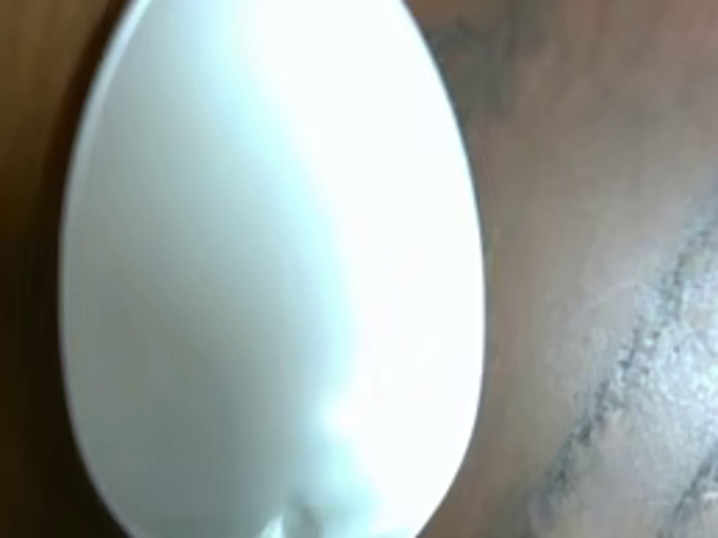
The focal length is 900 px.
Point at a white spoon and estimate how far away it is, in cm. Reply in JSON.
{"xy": [270, 289], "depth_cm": 7.8}
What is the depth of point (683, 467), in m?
0.085
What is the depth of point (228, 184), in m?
0.075
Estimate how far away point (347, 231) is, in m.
0.076
